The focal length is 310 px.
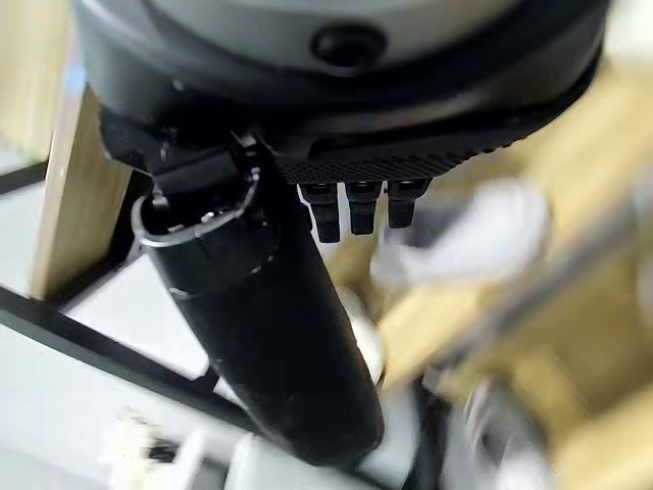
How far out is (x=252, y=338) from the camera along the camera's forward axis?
65 millimetres

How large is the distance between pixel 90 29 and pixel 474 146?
64mm

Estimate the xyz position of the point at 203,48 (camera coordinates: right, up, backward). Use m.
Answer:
(-0.016, 0.027, -0.041)

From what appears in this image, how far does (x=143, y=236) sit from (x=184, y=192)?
0.01m

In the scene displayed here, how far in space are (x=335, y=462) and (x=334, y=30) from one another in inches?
4.18

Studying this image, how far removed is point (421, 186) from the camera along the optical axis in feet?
0.39

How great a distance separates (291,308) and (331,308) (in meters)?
0.01

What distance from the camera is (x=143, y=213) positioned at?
0.06 meters

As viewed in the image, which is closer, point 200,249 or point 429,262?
point 200,249

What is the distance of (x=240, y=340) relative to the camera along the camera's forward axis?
0.07m

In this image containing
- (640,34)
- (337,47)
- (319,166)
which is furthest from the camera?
(640,34)

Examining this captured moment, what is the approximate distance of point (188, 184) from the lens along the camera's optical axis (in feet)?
0.18

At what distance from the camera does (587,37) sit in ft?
0.14

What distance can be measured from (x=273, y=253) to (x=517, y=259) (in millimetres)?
255

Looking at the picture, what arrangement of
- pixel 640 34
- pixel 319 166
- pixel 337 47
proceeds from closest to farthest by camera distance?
pixel 337 47, pixel 319 166, pixel 640 34

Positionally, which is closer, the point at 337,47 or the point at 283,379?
the point at 337,47

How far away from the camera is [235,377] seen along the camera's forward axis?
7.1cm

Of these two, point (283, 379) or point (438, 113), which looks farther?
point (283, 379)

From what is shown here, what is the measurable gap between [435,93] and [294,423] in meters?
0.08

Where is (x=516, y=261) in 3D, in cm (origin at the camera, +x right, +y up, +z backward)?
(15.6, -0.6, -25.2)

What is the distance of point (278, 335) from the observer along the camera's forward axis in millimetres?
66

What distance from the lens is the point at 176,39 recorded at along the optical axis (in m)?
0.04

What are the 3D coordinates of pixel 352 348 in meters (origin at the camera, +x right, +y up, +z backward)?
(0.007, -0.025, -0.083)
